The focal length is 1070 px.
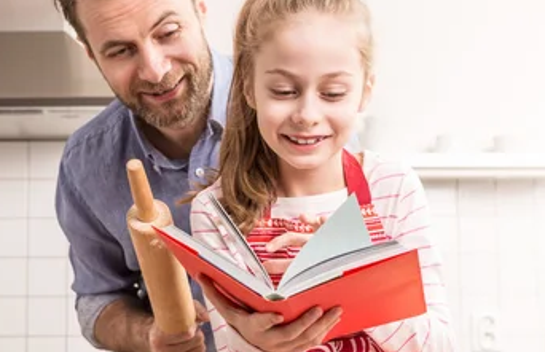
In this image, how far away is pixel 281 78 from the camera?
1333mm

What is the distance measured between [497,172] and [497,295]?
408 millimetres

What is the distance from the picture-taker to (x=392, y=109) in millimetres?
3417

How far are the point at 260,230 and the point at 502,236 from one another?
2.18 m

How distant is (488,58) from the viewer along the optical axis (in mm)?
3482

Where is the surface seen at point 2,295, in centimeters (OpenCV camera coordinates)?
(-84, 37, 327)

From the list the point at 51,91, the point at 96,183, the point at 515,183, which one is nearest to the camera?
the point at 96,183

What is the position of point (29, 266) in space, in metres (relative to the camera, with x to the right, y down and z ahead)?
(-0.76, 0.28, 3.29)

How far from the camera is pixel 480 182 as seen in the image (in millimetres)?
3457

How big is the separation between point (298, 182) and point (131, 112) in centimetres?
54

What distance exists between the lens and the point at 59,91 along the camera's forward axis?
282 centimetres

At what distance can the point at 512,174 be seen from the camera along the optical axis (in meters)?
3.29

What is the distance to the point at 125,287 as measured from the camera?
2.03 meters

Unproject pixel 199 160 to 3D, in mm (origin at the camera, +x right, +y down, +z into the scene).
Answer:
(-123, -27, 1799)

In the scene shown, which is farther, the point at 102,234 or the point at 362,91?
the point at 102,234

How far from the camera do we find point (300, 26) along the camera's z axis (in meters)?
1.34

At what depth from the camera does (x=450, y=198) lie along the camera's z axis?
11.3 ft

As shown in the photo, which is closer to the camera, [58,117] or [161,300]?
[161,300]

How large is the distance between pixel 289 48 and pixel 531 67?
2.32 meters

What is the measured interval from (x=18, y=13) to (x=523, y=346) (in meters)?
1.88

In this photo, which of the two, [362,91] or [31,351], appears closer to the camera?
[362,91]

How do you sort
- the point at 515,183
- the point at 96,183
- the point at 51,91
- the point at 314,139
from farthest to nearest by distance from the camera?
the point at 515,183 > the point at 51,91 > the point at 96,183 > the point at 314,139

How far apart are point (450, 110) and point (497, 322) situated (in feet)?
2.25
